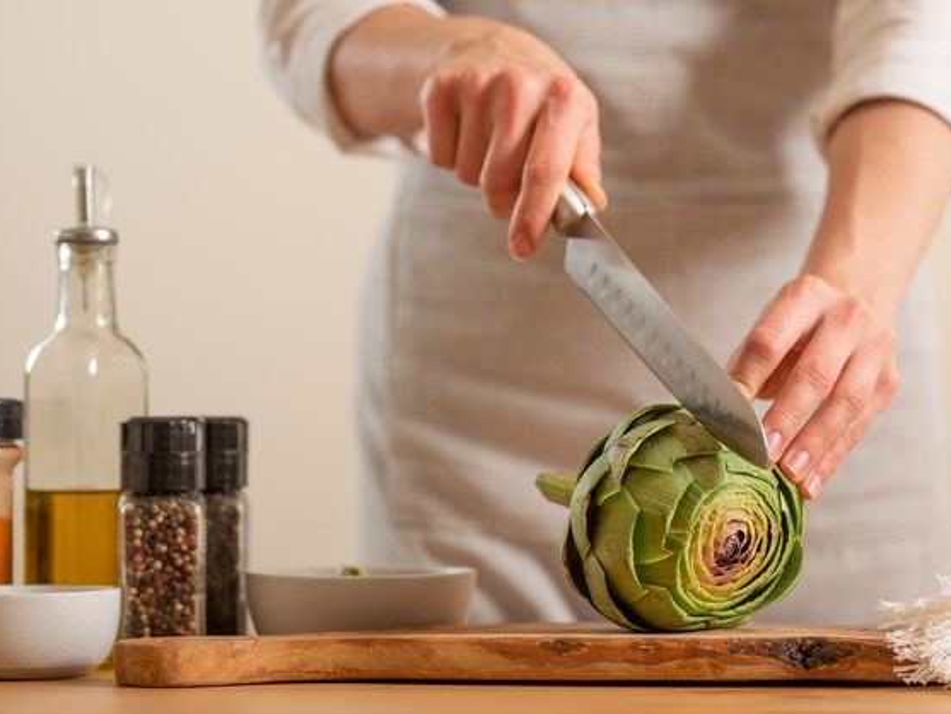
Input: Any idea how far the glass jar near (163, 528) is from the small white bowl near (357, 598)? In feet, please.
Output: 0.4 feet.
Input: Does the small white bowl near (357, 598) lie beyond 3 feet of the camera?
Output: Yes.
Input: Is it more than 10 feet from the camera to the surface at (784, 101)?
Output: No.
Input: Not the pixel distance, the real one: how far is the black grinder lid near (161, 455) from the artichoke near (676, 525)? In feet, please.
Output: 1.0 feet.
